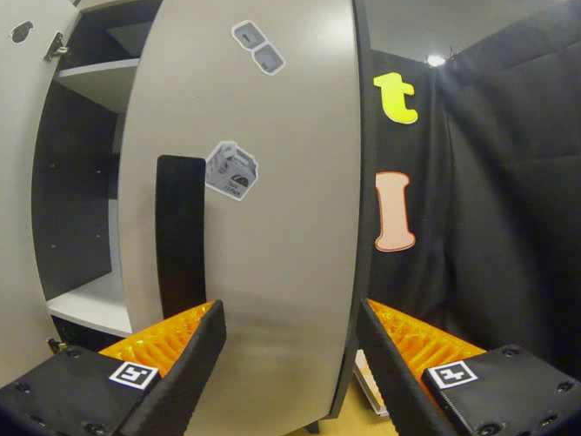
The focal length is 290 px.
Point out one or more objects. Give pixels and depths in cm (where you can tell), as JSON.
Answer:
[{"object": "black handle", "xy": [179, 232]}, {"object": "dark interior shelves", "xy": [94, 84], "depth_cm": 37.3}]

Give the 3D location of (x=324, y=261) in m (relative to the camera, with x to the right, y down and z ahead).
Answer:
(0.040, 0.059, 0.321)

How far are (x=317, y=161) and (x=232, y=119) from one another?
0.11m

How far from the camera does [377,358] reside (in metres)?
0.11

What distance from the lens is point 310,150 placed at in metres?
0.30

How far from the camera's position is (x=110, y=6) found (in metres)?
0.29

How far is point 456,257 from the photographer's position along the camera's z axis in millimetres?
915

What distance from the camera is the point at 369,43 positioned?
31.2cm

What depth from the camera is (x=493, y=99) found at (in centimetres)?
72.8

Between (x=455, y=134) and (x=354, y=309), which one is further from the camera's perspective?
(x=455, y=134)

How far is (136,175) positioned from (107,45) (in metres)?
0.54

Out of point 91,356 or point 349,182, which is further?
point 349,182

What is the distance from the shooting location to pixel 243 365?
308 mm

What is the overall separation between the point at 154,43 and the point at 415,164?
39.32 inches

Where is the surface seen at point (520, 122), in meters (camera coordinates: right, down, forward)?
(0.770, -0.327, 0.630)

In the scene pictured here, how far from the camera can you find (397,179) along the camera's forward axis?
0.95m

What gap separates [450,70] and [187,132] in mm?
1243

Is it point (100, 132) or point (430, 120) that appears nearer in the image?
point (100, 132)
